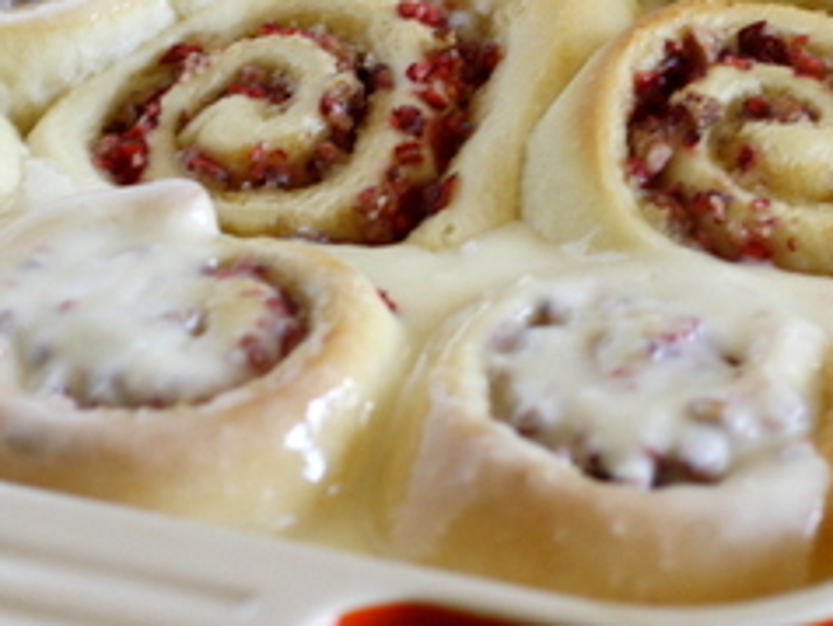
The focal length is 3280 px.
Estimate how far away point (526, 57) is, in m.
0.449
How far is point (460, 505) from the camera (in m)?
0.381
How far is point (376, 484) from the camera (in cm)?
39.3
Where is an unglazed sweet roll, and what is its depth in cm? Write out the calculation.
Location: (355, 92)
Edge pixels: (33, 148), (628, 22)
Size in pixels = sqrt((628 - 33)**2 + (148 - 22)**2) = 608 px
Physical size ~ 8.3 cm
Distance = focal length * physical size / size in pixels = 3280 * 8.3 / 608 = 44.8 cm
